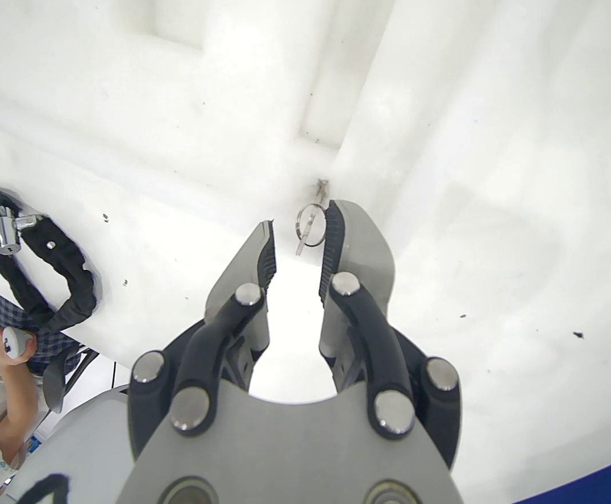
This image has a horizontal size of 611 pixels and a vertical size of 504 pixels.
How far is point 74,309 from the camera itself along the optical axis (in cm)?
32.4

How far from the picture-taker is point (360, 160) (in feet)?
0.407

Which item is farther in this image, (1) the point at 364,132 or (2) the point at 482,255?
(2) the point at 482,255

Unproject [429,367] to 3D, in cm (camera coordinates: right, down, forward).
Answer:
(3.3, 3.1, 7.4)

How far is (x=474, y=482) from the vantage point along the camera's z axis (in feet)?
1.116

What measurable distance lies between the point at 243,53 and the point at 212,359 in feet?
0.403

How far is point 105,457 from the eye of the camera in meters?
0.412

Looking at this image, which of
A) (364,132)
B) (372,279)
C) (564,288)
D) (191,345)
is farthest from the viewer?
(564,288)

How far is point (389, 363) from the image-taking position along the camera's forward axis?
7.0 cm

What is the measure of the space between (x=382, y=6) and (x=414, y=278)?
0.518 feet

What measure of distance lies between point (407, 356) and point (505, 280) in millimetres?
138

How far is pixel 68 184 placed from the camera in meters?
0.231

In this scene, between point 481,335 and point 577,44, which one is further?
point 481,335

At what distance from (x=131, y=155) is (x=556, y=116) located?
0.232 metres

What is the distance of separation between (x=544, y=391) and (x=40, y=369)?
1.013 m

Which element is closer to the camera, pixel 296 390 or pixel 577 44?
pixel 577 44

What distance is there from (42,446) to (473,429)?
1.958 ft

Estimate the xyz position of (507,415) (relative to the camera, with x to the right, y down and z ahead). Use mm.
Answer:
(185, 151, 250)

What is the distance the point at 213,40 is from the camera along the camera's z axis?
0.362ft

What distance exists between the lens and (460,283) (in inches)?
7.26

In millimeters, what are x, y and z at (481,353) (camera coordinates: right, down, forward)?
(137, 79, 215)

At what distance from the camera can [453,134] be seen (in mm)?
106

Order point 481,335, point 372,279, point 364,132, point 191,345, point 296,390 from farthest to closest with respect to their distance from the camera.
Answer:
point 296,390 > point 481,335 > point 364,132 > point 372,279 > point 191,345
